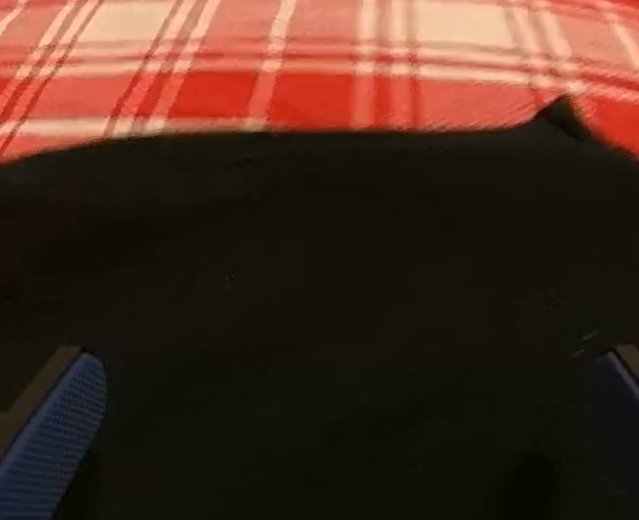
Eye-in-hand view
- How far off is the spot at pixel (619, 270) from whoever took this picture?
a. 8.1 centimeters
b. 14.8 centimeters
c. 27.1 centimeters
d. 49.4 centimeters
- b.
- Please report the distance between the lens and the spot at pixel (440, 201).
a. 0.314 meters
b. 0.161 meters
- b.
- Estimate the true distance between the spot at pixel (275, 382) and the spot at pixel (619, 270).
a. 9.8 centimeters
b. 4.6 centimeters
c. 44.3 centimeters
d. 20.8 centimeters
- a.
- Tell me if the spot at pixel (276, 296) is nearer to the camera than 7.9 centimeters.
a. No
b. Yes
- a.
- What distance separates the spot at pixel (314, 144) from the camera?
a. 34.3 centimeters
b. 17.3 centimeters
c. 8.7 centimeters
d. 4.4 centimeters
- b.
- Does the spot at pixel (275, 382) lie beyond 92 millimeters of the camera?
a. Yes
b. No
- a.
